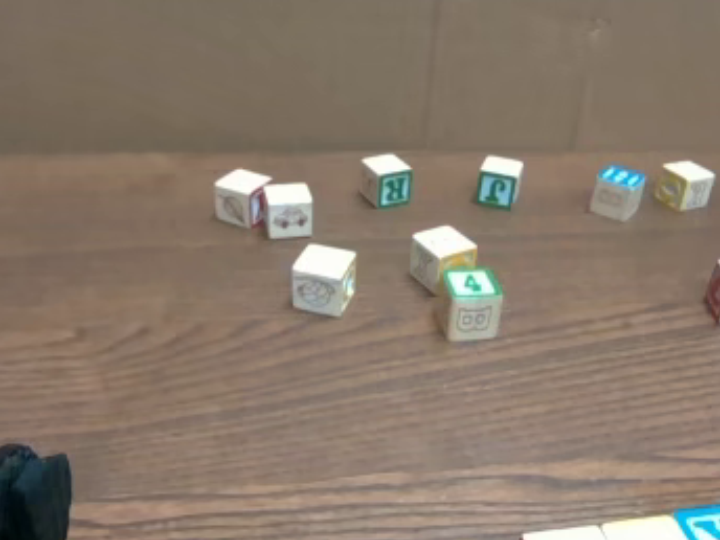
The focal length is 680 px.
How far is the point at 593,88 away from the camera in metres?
0.626

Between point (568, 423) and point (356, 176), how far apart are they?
30.4cm

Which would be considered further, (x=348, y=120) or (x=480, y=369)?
(x=348, y=120)

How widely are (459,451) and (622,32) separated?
451 millimetres

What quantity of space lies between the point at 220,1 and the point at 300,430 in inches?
15.16

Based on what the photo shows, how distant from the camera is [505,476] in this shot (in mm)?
310

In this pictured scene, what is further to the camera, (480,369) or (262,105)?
(262,105)

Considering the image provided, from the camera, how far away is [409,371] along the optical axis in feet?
1.211

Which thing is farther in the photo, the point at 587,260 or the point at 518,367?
the point at 587,260

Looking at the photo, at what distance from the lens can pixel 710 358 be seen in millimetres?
388

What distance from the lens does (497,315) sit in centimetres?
38.6

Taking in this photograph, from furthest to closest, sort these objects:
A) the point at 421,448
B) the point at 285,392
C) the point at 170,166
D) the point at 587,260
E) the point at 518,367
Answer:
the point at 170,166, the point at 587,260, the point at 518,367, the point at 285,392, the point at 421,448

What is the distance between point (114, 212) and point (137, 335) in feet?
0.509

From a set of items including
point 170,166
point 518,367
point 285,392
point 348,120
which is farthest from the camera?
point 348,120

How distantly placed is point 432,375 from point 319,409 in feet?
0.214

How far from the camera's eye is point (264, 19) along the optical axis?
56.7cm

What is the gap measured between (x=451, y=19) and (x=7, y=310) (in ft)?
1.353

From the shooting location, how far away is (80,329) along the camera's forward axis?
0.388m

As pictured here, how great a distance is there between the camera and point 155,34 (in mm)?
568

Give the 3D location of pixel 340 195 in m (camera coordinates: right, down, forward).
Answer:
(-0.015, -0.060, 0.545)

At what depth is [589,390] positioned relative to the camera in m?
0.361

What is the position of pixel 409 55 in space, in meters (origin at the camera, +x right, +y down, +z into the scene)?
(0.044, -0.189, 0.592)

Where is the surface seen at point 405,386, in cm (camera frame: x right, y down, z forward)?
(2.4, 6.1, 35.9)
